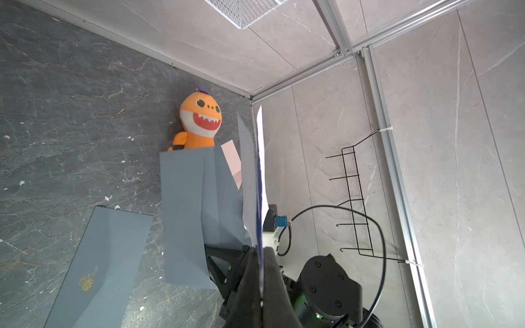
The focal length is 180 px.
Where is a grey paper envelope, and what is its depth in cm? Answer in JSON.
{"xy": [92, 301], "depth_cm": 32.5}
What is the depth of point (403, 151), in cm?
56.2
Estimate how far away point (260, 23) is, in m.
0.489
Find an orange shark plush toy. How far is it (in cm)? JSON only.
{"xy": [201, 115], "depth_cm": 48.8}
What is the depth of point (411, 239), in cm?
52.9
